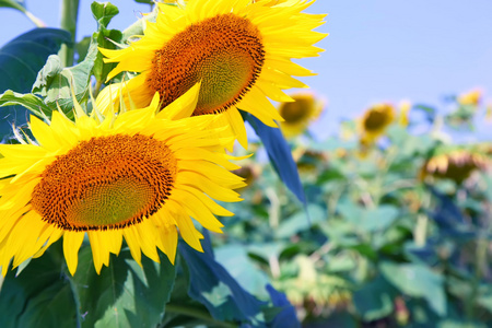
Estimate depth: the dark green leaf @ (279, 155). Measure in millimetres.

Somewhere near 920 mm.

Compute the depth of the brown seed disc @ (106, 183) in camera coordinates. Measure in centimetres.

It's about 75.6 cm away.

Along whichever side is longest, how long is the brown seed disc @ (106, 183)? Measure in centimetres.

Roughly 13.4 cm.

